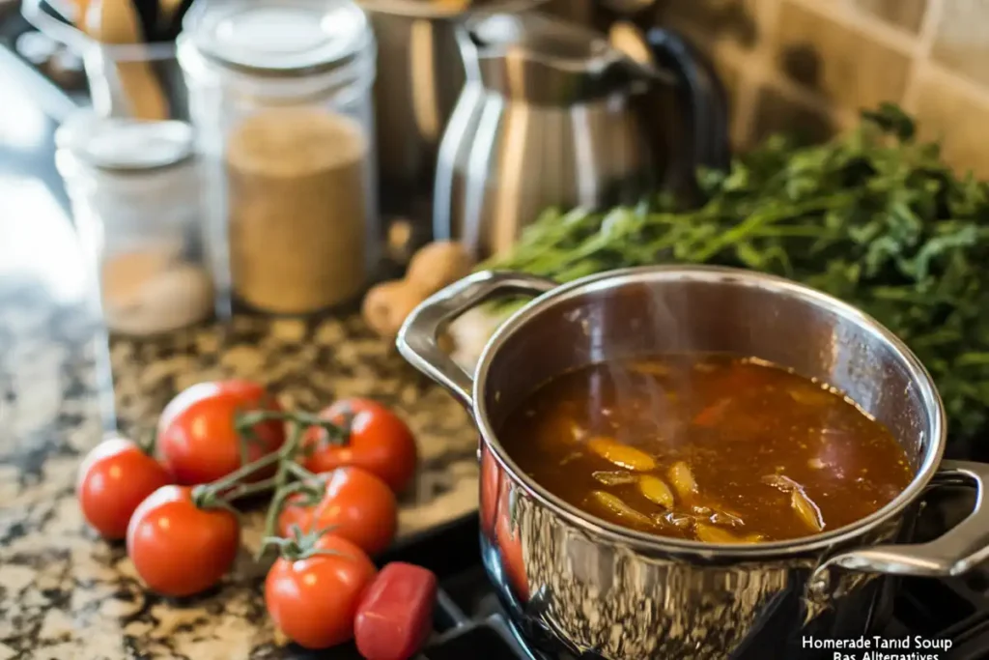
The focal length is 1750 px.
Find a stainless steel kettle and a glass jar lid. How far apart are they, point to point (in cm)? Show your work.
Stainless steel kettle: at (568, 126), depth ~ 103.7 cm
Glass jar lid: at (126, 142), depth ~ 103.8 cm
Gap in the image plane ~ 26.2 cm
Depth gap = 103.8 - 103.7 = 0.1 cm
Straight-line distance = sqrt(gap in the image plane**2 + depth gap**2) = sqrt(26.2**2 + 0.1**2) = 26.2 cm
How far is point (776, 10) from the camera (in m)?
1.108
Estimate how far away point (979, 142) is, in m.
1.012
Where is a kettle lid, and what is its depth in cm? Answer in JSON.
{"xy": [540, 41], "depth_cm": 102.4}
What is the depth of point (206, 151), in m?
1.055
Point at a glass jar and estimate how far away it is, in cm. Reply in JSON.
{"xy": [138, 219], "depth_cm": 104.4}
